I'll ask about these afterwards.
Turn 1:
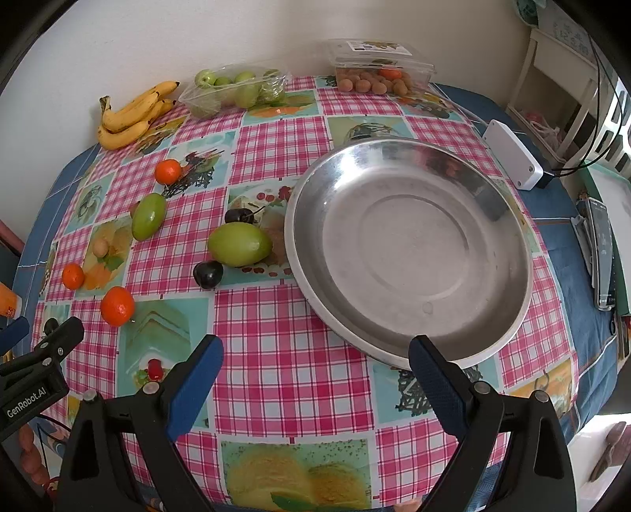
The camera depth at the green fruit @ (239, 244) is 18.3 cm.
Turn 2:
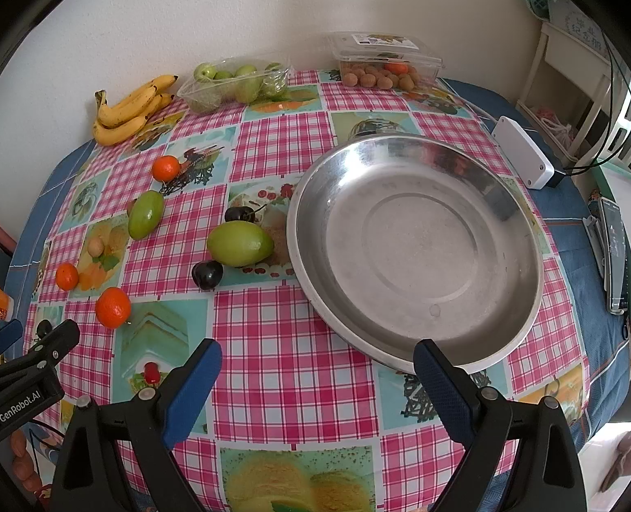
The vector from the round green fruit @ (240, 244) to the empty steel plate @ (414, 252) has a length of 14.5 cm.
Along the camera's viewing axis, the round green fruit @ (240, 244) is 18.4 cm out.
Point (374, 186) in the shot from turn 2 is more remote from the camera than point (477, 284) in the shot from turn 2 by 5.2 cm.
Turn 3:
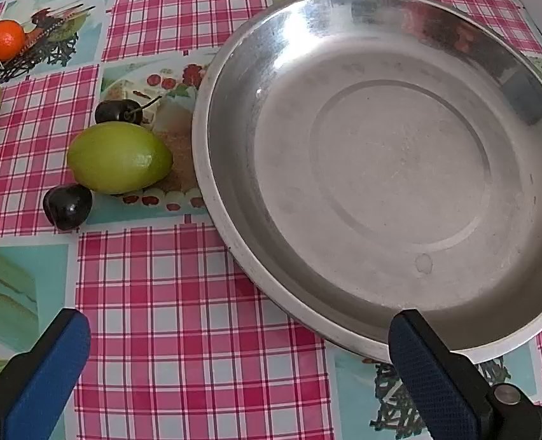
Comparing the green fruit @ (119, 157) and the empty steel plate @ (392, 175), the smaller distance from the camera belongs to the green fruit.
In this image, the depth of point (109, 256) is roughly 18.8 cm.
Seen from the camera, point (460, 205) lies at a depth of 20.5 cm.
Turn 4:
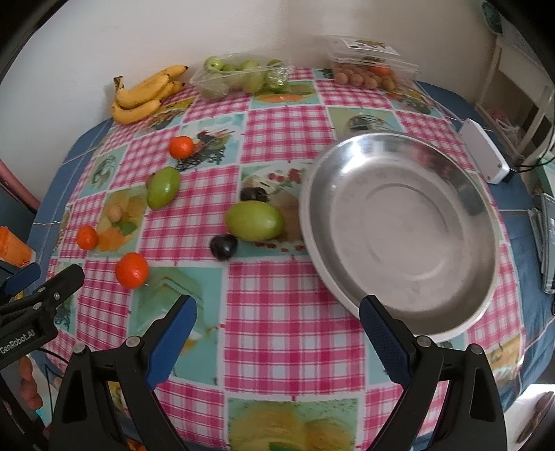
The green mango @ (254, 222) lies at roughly 18.0 cm from the camera.
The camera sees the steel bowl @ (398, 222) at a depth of 19.8 cm.
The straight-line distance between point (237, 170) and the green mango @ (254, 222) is 10.2 cm.
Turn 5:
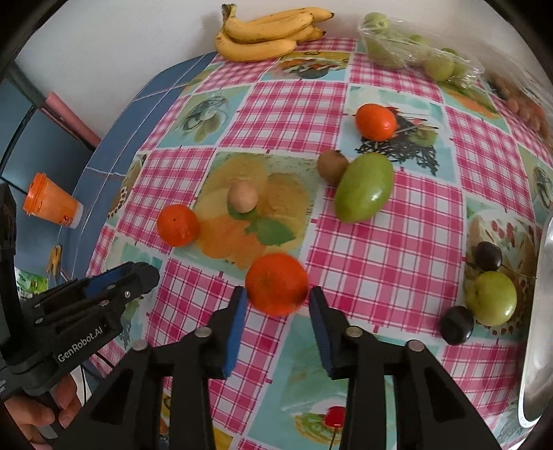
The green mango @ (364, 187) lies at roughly 12.3 cm from the camera.
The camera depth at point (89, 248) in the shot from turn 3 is 19.0 cm.
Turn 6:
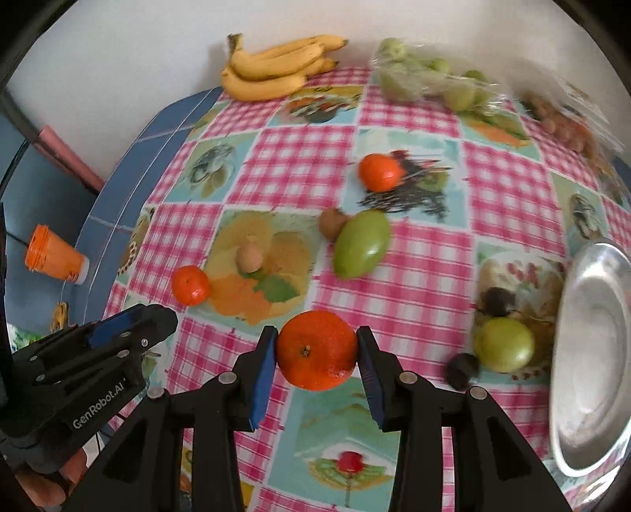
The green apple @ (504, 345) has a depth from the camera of 11.4 cm.
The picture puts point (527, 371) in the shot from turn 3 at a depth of 16.9 cm.
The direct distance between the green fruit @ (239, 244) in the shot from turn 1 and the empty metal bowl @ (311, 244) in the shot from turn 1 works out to 5.9 cm.
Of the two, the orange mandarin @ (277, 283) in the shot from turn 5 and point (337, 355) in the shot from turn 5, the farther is the orange mandarin @ (277, 283) in the shot from turn 5.
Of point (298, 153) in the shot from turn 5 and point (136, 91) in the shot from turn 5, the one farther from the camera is point (136, 91) in the shot from turn 5.
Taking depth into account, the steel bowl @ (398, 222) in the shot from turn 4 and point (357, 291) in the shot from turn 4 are 9.0 cm apart.
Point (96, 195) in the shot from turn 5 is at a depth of 27.9 cm.
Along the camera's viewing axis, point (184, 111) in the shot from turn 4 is 33.4 cm out.
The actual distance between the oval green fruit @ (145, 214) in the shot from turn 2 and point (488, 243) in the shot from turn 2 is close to 34.7 cm.
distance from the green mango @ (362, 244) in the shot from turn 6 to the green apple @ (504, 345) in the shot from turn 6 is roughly 12.0 cm
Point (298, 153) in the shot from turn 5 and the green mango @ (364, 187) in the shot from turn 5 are 8.0 cm apart.
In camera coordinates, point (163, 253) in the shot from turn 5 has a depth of 18.6 cm.
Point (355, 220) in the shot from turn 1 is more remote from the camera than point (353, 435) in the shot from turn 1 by 7.6 cm.
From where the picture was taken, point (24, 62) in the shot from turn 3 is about 24.1 cm away.
